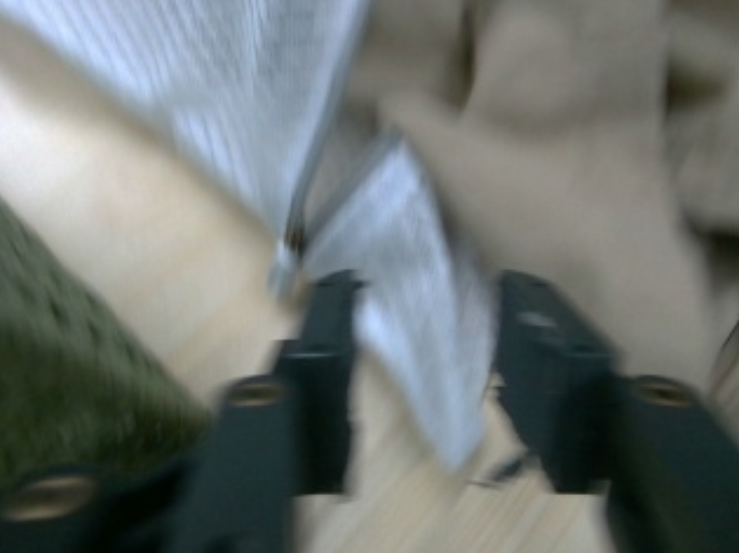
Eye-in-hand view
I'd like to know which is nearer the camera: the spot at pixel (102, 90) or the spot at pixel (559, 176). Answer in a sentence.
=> Measured from the camera, the closer of the spot at pixel (102, 90) and the spot at pixel (559, 176) is the spot at pixel (559, 176).
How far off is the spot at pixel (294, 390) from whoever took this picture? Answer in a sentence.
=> Judging by eye, the spot at pixel (294, 390) is 7.5 cm from the camera.
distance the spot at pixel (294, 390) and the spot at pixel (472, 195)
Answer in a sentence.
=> The distance from the spot at pixel (294, 390) to the spot at pixel (472, 195) is 8.8 cm.
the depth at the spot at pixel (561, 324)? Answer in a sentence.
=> The camera is separated from the spot at pixel (561, 324) by 7.5 cm.
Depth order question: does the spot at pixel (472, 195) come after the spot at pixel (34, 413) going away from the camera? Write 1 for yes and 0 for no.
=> 1
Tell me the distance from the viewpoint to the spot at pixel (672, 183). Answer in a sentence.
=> In camera coordinates, the spot at pixel (672, 183) has a depth of 15.4 cm.
